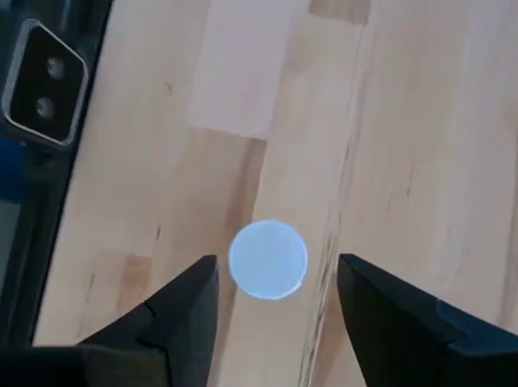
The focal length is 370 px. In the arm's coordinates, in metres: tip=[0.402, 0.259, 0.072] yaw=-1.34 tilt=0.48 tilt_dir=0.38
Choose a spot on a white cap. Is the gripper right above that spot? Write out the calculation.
White cap: at (268, 251)
Spot straight below the gripper: (284, 267)
Offset right in the image ≈ -0.005 m
Offset up in the image ≈ 0.004 m
Image right, in the arm's axes = (cos(yaw), sin(yaw)) = (cos(-1.34), sin(-1.34)) = (0.229, -0.973)
Image up, in the arm's axes = (-sin(yaw), cos(yaw)) = (0.973, 0.229)
Move = offset right * image right + offset up * image up = -0.005 * (0.229, -0.973) + 0.004 * (0.973, 0.229) = (0.003, 0.006) m
New position = tip + move = (0.402, 0.259) + (0.003, 0.006) = (0.405, 0.265) m
Length of the move = sqrt(0.003^2 + 0.006^2) = 0.007 m
Lined up (within 0.02 m)? 0.007 < 0.02, so yes
